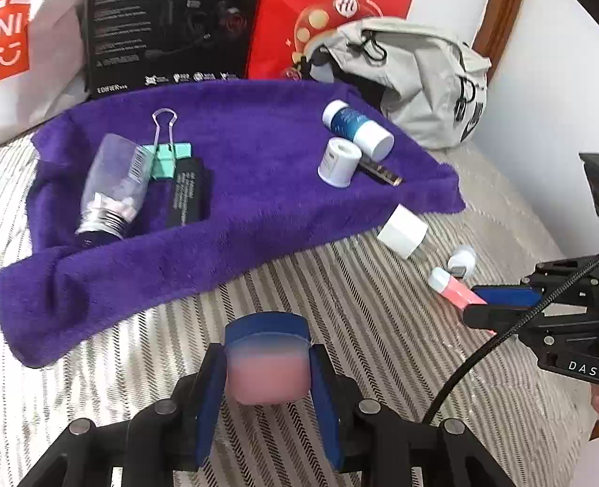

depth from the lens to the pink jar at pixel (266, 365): 10.1 cm.
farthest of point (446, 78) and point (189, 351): Point (446, 78).
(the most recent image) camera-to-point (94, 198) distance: 13.2 cm.
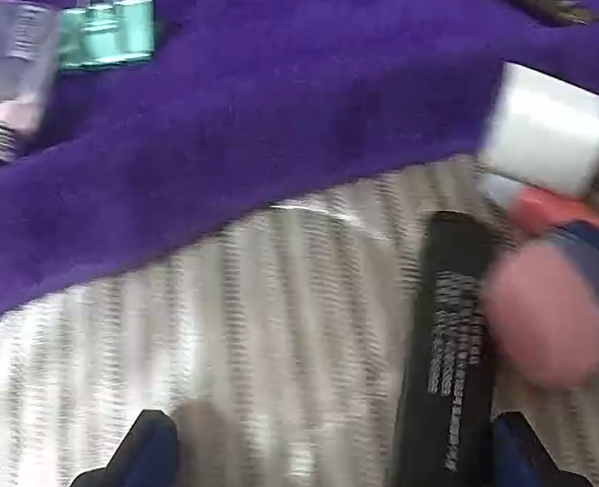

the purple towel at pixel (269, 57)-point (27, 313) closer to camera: Point (27, 313).
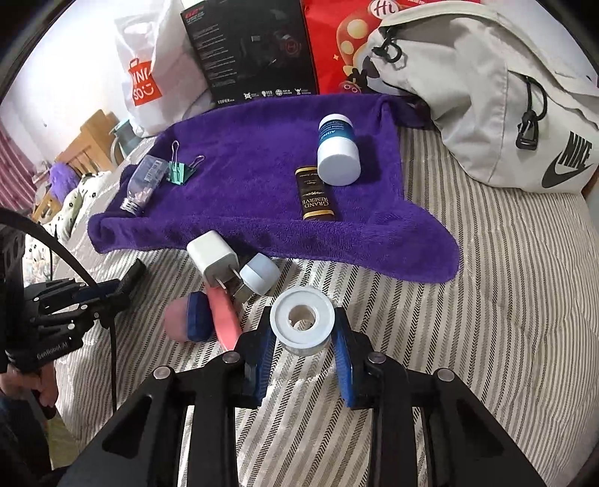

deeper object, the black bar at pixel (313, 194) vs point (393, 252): The black bar at pixel (313, 194).
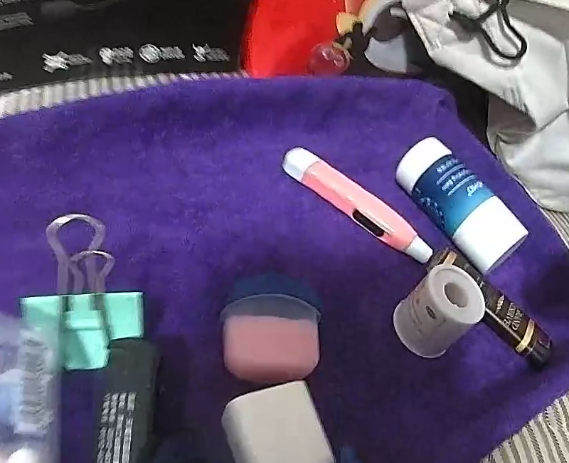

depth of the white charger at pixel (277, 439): 11.5 cm.
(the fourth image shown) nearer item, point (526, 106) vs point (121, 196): Point (121, 196).
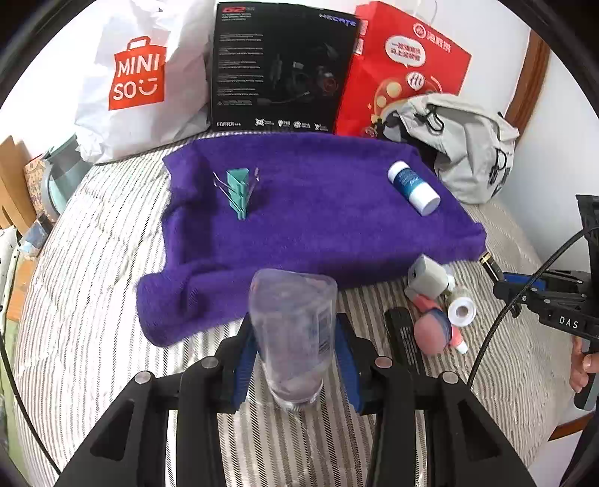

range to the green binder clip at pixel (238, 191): 19.2 cm.
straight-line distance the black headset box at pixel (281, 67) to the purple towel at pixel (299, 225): 25.6 cm.
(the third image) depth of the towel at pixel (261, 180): 21.7 cm.
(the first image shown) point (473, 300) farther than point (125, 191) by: 3.0 cm.
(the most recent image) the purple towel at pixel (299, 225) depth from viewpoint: 22.0 cm.
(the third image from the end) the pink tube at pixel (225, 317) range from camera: 14.3 cm.
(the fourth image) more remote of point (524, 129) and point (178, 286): Point (524, 129).
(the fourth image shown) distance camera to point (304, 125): 25.6 cm.
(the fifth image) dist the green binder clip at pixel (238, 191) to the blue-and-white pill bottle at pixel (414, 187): 21.3 cm.
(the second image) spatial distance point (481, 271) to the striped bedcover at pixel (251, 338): 5.9 cm.
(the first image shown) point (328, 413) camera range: 7.5 cm.
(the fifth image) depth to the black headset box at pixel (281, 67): 25.4 cm.
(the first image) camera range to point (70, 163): 15.3 cm.
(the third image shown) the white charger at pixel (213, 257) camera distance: 14.2 cm.
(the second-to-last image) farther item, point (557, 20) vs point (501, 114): Point (501, 114).
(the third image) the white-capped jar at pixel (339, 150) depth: 16.6 cm.
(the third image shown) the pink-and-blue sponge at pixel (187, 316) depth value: 13.9 cm.
